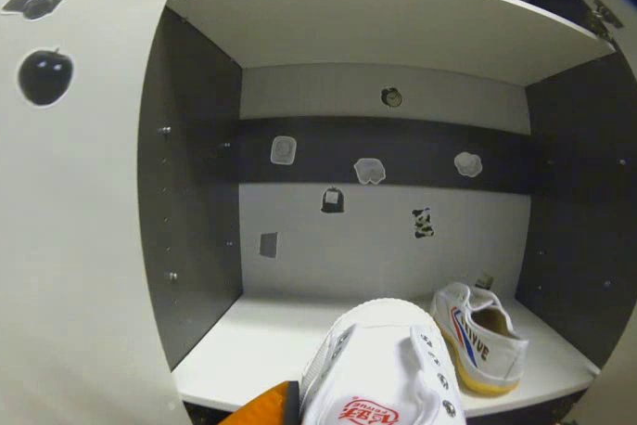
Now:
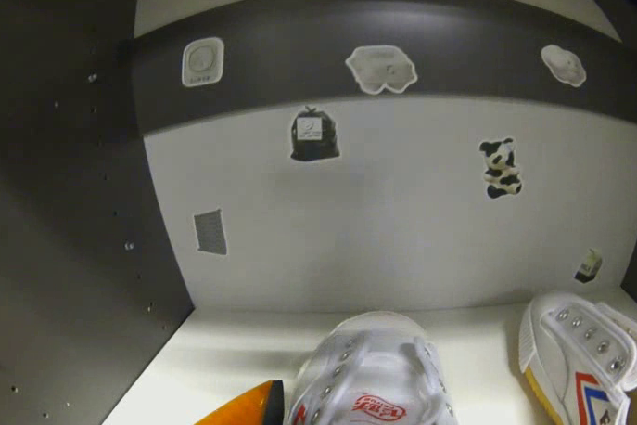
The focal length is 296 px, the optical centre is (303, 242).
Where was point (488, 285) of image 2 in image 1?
[417, 285]
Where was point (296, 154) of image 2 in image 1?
[323, 209]
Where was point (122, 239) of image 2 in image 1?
[225, 240]
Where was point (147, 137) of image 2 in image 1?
[242, 184]
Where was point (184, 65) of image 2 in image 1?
[273, 149]
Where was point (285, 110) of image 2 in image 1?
[321, 186]
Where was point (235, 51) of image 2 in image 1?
[301, 147]
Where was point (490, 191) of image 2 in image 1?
[416, 234]
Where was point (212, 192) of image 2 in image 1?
[275, 222]
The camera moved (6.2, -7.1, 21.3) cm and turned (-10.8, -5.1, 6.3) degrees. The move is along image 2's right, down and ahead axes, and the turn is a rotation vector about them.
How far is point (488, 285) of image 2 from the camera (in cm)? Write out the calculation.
Same point in image 1: (417, 285)
Lens distortion: too large to triangulate
Depth ≈ 22.8 cm
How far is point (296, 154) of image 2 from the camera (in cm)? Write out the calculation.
Same point in image 1: (323, 209)
Lens distortion: too large to triangulate
Depth ≈ 20.7 cm
